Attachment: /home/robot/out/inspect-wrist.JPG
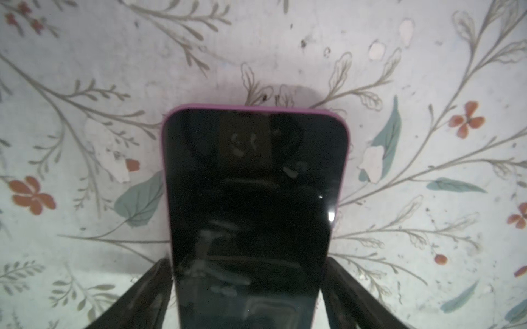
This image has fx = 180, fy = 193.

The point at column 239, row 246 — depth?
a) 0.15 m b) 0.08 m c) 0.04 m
b
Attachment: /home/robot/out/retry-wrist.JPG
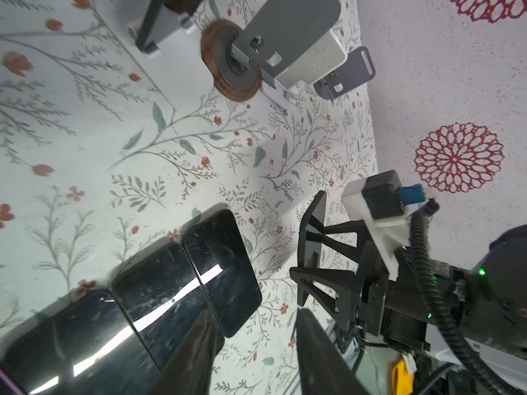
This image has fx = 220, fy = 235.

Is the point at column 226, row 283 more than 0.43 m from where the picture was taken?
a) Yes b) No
b
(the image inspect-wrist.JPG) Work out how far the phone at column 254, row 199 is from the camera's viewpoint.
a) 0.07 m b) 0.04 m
a
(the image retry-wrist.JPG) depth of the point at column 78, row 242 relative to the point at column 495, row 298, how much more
0.04 m
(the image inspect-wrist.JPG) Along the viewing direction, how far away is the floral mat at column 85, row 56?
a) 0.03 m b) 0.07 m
b
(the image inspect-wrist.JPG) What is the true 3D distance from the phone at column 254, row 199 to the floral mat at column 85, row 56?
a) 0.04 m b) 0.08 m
b
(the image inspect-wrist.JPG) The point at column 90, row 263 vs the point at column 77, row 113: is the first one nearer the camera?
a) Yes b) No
b
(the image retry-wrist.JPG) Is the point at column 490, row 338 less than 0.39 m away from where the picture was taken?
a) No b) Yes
b
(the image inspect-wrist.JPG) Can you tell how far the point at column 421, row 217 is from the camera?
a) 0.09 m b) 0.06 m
a
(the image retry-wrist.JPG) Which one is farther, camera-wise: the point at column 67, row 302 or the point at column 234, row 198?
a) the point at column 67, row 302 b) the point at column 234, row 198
b
